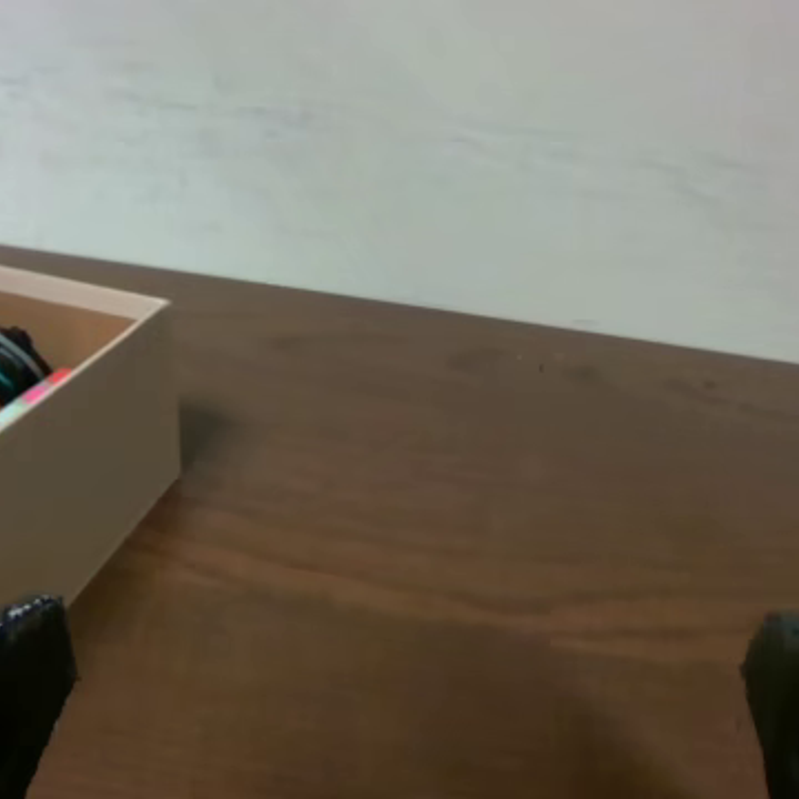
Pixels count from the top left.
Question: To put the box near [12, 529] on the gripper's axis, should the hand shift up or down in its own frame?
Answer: down

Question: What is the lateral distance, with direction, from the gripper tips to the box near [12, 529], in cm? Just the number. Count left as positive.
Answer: 14.0

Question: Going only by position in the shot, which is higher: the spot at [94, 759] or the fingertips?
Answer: the fingertips

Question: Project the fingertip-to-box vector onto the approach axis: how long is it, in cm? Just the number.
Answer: 14.0

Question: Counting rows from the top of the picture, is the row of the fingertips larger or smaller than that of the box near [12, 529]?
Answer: larger

